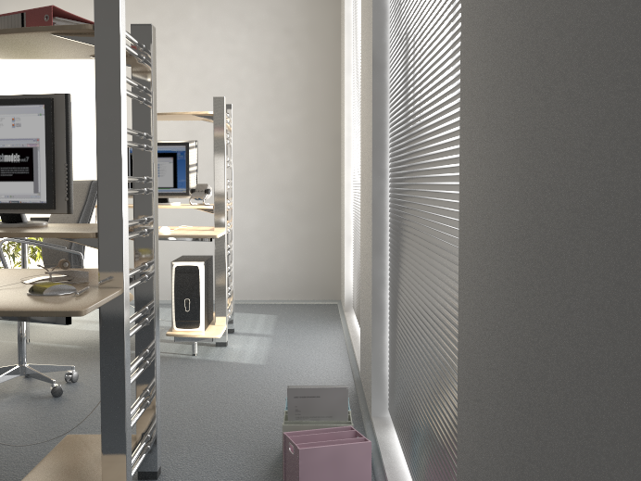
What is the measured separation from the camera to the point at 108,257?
2325 millimetres

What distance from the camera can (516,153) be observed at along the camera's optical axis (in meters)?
1.00

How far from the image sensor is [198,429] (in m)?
3.44

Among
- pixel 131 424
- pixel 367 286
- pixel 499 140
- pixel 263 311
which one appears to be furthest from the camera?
pixel 263 311

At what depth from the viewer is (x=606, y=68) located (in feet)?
2.29

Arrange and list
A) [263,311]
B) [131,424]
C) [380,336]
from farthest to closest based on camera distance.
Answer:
[263,311] > [380,336] > [131,424]

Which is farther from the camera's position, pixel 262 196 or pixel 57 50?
pixel 262 196

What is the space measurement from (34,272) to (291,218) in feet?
14.3

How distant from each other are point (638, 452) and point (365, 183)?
3.20 meters

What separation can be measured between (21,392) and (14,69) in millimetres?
3766

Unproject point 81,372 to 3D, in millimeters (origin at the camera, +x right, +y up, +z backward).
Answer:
(-1305, -719, -4473)

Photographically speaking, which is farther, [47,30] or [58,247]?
[58,247]

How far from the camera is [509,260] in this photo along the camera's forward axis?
1.04 meters

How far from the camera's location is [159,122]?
22.7 ft

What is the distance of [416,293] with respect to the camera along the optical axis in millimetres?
2498

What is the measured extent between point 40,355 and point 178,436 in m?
1.92

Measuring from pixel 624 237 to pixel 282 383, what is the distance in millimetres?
3679

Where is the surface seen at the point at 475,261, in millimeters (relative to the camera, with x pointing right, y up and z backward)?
(236, -32, -1256)

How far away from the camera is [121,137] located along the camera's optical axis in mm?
2306

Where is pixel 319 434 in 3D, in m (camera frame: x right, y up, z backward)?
(-0.01, -0.65, -2.75)

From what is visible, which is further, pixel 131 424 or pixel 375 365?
pixel 375 365

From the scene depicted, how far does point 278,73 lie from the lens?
6.91 meters

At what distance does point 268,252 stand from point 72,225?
4336mm
